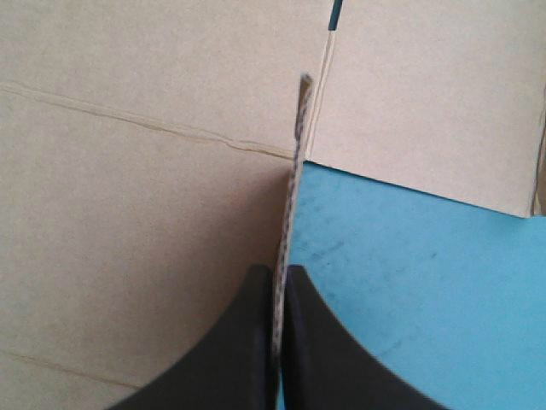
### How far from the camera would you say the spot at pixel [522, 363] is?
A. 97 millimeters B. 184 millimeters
B

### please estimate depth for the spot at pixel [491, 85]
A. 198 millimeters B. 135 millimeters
A

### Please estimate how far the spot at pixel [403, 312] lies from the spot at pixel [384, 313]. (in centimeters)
0.8 centimeters.

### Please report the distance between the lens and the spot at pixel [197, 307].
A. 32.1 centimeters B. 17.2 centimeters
B

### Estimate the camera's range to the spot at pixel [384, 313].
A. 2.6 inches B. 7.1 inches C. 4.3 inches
B

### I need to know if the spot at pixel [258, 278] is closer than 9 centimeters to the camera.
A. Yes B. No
B

